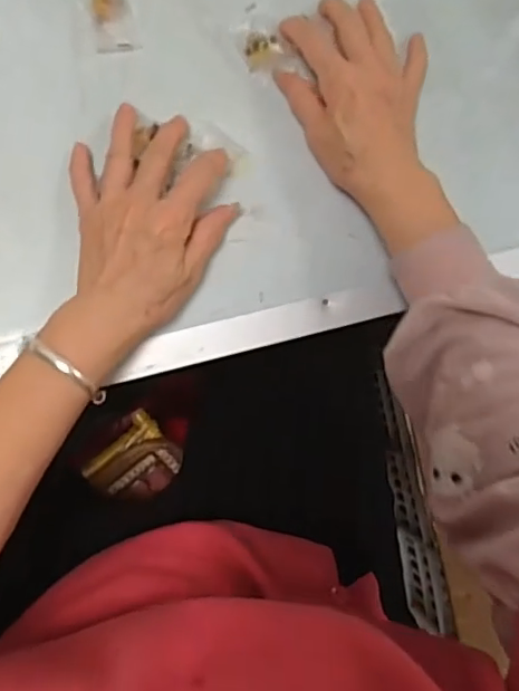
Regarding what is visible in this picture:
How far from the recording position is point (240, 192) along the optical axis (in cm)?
44.8

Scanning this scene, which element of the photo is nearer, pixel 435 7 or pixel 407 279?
pixel 407 279

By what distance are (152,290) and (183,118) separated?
0.14m

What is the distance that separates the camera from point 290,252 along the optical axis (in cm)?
44.9

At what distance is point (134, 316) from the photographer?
0.39 m

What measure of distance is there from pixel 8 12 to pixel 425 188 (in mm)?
315

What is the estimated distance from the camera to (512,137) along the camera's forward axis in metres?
0.47

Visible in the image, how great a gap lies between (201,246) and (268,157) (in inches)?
3.46

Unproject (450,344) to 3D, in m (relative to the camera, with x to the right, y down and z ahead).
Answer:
(0.112, -0.001, 0.380)

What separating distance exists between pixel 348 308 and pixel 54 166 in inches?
8.90

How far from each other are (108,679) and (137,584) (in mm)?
143

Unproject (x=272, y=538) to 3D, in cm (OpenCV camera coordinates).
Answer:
(0.9, 13.4, 45.3)

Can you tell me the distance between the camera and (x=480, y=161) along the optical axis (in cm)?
46.4

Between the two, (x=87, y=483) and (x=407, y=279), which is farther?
(x=87, y=483)

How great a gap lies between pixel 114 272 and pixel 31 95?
15.0 centimetres

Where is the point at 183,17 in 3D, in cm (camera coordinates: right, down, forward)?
(-5.5, -23.6, 44.8)

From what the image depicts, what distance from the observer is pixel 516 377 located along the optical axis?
0.36 metres

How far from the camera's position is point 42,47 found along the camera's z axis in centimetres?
43.6

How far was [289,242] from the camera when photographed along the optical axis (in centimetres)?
44.9

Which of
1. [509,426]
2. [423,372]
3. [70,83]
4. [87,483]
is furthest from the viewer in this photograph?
[87,483]

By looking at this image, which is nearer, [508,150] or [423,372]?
[423,372]

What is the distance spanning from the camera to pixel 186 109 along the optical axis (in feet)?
1.47

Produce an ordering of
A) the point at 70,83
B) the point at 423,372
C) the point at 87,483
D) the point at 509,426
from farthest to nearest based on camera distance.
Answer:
1. the point at 87,483
2. the point at 70,83
3. the point at 423,372
4. the point at 509,426
